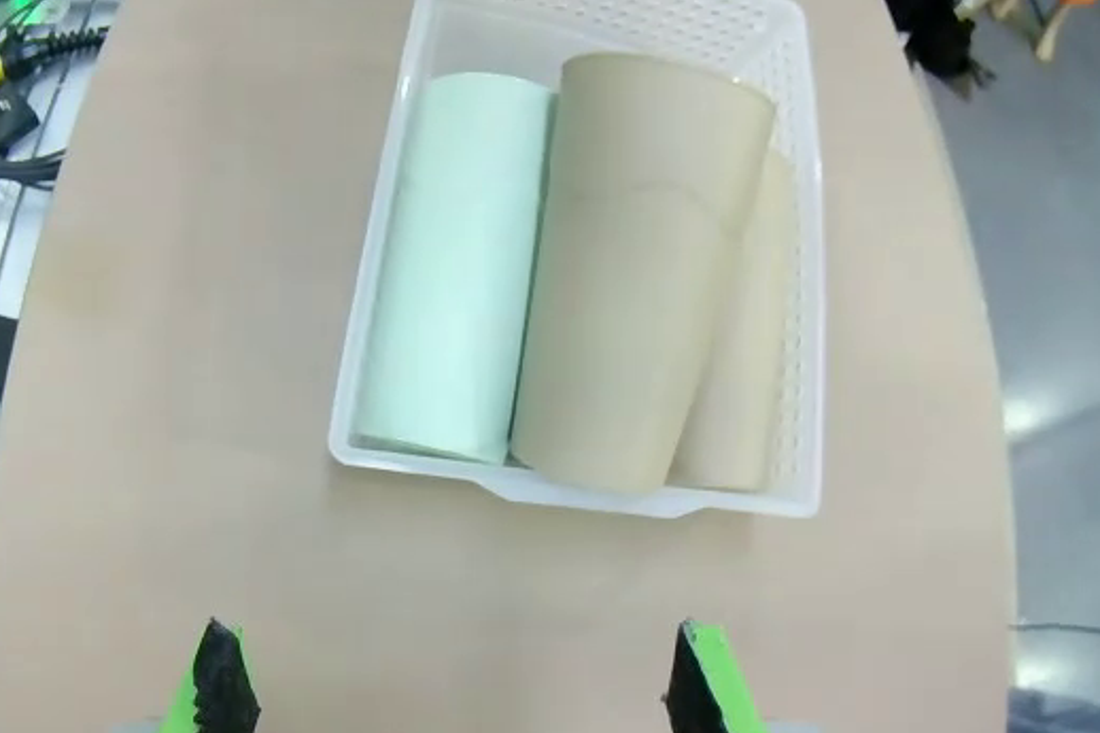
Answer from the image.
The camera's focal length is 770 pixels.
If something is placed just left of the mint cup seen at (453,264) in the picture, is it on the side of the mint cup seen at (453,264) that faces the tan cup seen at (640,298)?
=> No.
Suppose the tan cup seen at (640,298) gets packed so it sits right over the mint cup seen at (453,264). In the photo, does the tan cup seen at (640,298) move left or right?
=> Left.
